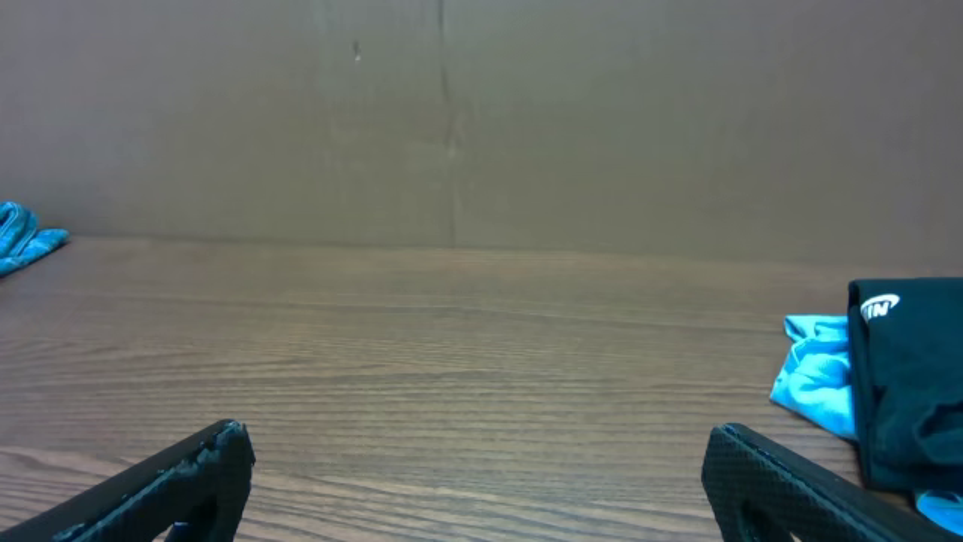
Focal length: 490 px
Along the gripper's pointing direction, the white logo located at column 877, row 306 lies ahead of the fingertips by 239 mm.
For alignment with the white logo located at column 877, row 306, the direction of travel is right.
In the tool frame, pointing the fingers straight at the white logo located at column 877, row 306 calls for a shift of 290 mm to the right and 99 mm down.
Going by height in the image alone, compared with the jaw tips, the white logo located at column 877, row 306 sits higher.
